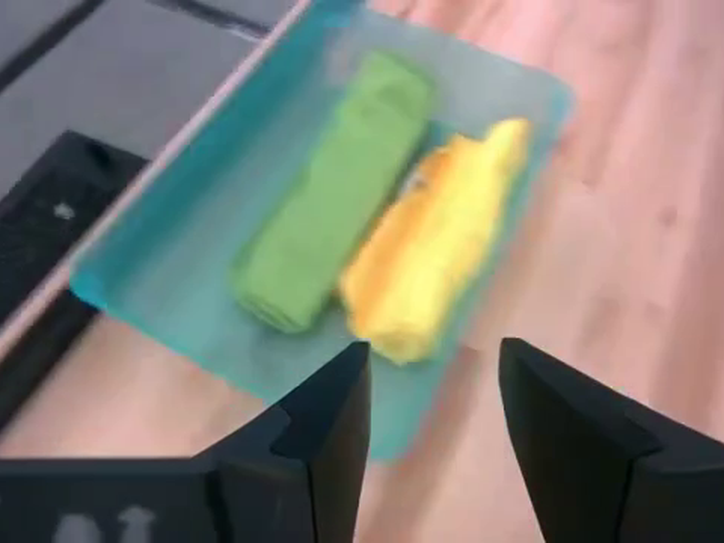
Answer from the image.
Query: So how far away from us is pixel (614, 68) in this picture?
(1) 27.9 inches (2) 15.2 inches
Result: 2
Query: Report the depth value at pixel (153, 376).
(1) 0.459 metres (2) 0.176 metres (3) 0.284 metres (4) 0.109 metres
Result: 3
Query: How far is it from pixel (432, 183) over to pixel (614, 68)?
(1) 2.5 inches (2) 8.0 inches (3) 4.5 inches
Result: 2
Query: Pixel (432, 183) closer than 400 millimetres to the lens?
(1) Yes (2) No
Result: 1
